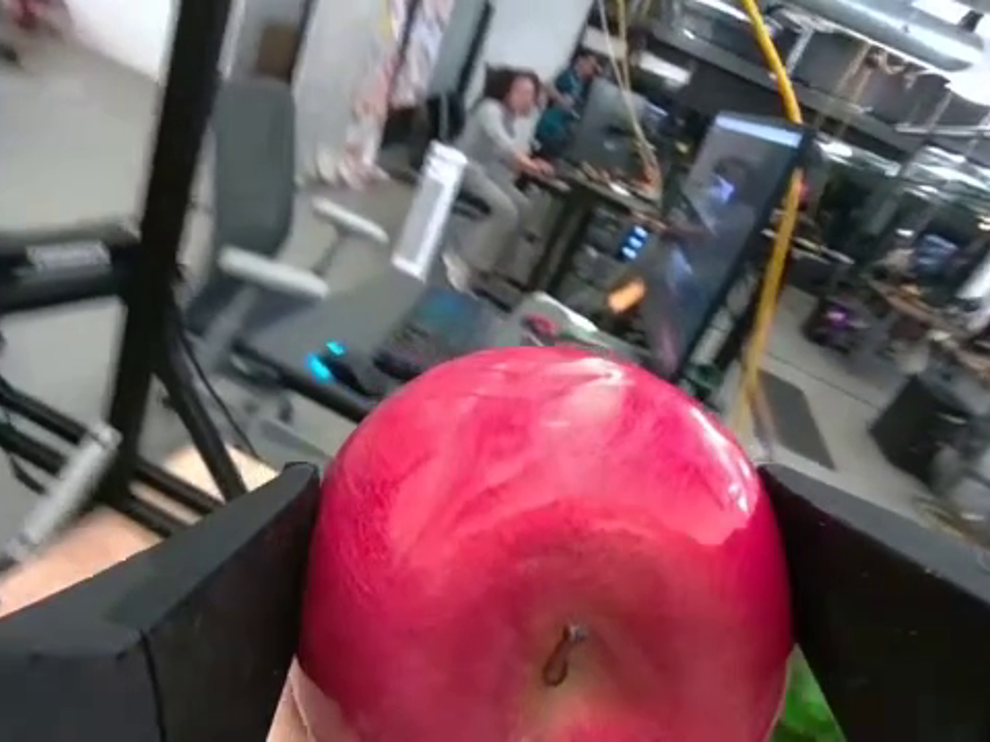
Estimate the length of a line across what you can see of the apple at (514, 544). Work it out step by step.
True span ≈ 6.5 cm
Edge pixels: (312, 544), (782, 544)
Span in the image = 782 − 312 = 470 px
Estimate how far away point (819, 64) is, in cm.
508.1
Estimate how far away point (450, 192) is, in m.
3.17
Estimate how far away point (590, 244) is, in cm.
358.1
